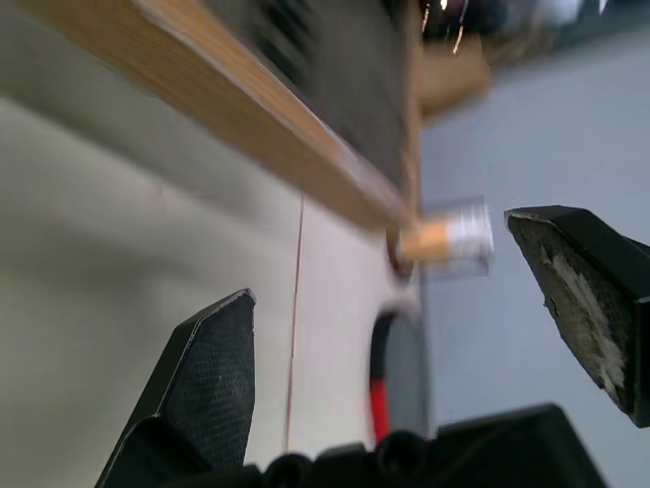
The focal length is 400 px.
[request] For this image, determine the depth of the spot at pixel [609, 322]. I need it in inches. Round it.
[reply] 3 inches
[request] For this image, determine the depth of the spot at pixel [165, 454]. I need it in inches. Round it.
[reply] 3 inches
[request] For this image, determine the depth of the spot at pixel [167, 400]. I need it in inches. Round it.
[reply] 3 inches
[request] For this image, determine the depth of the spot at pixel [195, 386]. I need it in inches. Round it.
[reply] 3 inches
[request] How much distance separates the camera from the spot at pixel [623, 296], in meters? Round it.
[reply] 0.06 meters
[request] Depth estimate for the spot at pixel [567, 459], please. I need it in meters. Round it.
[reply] 0.04 meters
